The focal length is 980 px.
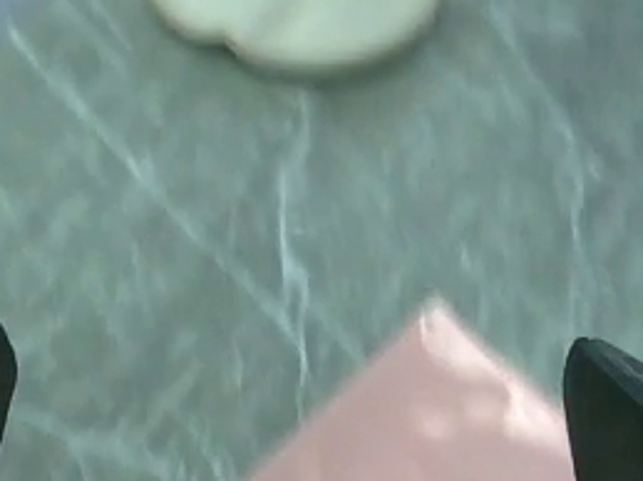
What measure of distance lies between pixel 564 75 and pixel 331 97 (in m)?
0.170

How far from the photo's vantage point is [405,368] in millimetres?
531

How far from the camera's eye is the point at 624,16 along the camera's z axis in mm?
731

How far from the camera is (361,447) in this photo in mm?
500

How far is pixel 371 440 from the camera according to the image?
504mm

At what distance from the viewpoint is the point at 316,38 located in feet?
2.133

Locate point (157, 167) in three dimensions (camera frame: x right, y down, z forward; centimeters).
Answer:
(-10.1, -4.5, 60.0)

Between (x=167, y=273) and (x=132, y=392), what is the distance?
0.253 ft

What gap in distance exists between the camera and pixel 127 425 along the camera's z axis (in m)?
0.497

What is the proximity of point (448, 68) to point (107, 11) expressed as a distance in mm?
241

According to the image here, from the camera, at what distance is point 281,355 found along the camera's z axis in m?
0.529

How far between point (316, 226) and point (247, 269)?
2.06 inches

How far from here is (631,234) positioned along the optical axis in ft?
1.978

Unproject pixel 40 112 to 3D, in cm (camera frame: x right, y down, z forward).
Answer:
(-17.8, -8.1, 61.8)

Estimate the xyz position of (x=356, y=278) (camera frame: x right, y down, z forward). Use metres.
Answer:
(0.020, 0.022, 0.563)

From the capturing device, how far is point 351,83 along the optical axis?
659 millimetres
